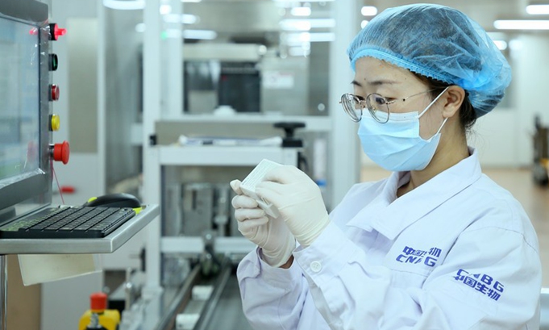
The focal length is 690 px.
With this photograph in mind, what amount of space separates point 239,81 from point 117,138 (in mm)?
836

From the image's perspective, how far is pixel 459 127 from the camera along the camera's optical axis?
129 centimetres

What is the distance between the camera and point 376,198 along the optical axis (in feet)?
4.39

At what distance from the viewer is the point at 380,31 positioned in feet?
4.03

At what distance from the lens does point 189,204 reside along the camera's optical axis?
283 cm

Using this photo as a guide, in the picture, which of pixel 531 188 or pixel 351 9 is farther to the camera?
pixel 531 188

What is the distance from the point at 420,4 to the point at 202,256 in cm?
164

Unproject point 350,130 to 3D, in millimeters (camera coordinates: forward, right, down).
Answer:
(2867, 316, -145)

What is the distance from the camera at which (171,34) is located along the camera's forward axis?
11.3 ft

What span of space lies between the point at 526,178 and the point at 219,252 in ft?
31.6

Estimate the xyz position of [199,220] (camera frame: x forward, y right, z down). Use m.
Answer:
(2.84, -0.31, 0.23)

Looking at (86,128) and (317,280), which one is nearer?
(317,280)

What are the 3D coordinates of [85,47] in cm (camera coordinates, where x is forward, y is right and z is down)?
(384, -105, -65)

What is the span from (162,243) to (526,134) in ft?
36.8

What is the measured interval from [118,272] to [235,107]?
1.49 metres

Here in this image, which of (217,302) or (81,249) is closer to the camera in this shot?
(81,249)

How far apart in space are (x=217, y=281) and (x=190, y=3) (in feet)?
10.1

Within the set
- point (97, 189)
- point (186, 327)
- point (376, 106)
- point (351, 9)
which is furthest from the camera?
point (97, 189)

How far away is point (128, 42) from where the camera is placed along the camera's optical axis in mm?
4351

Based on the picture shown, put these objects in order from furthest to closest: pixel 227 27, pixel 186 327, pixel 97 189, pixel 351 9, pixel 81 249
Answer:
pixel 227 27 > pixel 97 189 > pixel 351 9 > pixel 186 327 > pixel 81 249

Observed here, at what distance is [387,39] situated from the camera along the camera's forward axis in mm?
1200

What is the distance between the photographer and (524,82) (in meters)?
12.6

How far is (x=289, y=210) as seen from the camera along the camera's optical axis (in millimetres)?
1038
